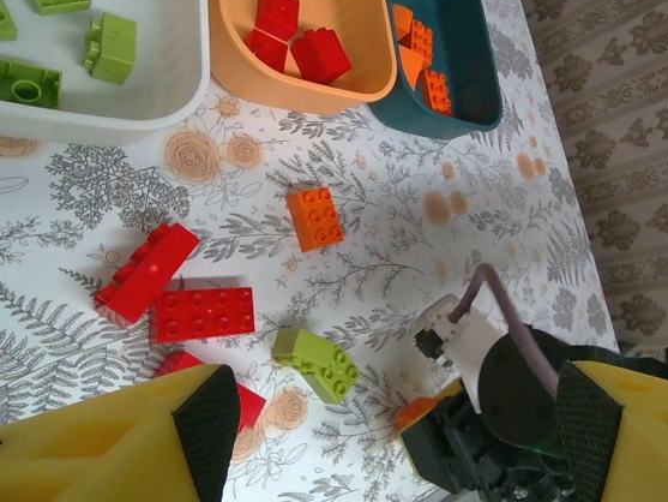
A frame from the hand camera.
Question: How does the arm need to move the fingertips, in the gripper frame, to reach the green lego at [110, 36]?
Answer: 17.6 cm left; 4.6 cm up; 23.8 cm forward.

Question: The orange lego at [313, 210], relative to the gripper: left side or right side?
Answer: Left.

Question: The orange lego at [313, 210]: how far in front of the fingers, along the direction the hand points?
Answer: 26.9 cm.

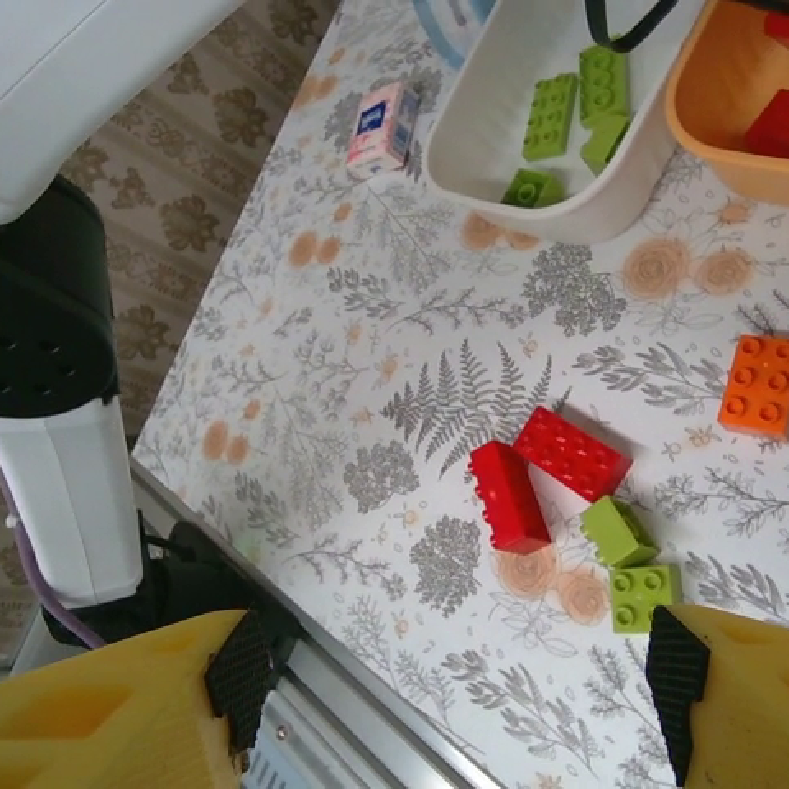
Question: The orange lego at [768, 369], relative to the gripper: left side or right side?
Answer: Right.

Question: The orange lego at [768, 369]: how far in front of the fingers, along the direction the hand points?
Answer: 21.9 cm.

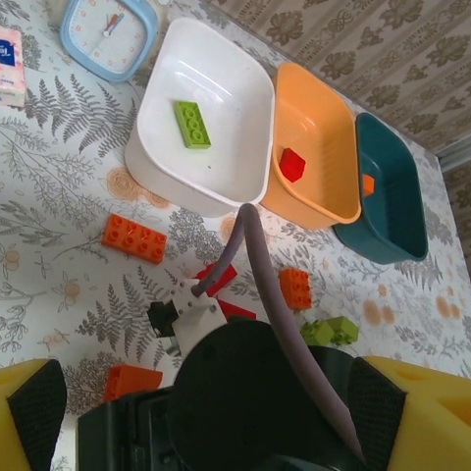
Question: The light green lego at [189, 118], relative to the gripper: left side or right side?
Answer: Left.

Question: The orange brick at [127, 235]: how far in front of the fingers, along the direction the hand points?
Answer: 27.4 cm.

